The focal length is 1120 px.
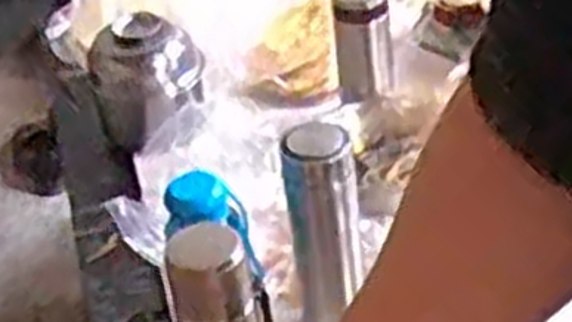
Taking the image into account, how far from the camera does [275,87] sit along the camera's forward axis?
1.467 metres

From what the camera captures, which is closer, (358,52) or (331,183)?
(331,183)

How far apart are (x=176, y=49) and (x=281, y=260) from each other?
34.9cm

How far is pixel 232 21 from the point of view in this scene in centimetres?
164.1

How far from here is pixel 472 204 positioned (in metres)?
0.586

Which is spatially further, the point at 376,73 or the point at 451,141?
the point at 376,73

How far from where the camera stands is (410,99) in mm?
1344

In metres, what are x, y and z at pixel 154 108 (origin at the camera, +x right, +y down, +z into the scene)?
(-0.164, -0.065, 1.407)

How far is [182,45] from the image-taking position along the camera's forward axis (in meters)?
1.435

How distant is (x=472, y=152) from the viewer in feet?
1.899

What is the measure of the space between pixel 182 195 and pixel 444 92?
454 millimetres

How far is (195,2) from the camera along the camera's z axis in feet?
5.267

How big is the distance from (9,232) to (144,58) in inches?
46.85

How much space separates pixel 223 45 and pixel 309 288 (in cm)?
63.2

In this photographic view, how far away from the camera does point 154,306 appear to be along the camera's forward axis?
1.248 m

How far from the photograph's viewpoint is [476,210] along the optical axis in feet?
1.925

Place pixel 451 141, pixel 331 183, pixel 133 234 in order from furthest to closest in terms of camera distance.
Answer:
pixel 133 234 → pixel 331 183 → pixel 451 141

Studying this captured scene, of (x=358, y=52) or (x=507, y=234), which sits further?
(x=358, y=52)

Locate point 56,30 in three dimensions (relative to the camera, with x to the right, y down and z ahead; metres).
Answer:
(-0.340, -0.194, 1.689)

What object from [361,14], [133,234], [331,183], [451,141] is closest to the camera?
[451,141]

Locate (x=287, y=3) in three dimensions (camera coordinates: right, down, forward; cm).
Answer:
(0.3, -23.6, 169.9)

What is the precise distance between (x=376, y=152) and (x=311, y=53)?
1.034ft

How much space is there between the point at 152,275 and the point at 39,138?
146.5 centimetres
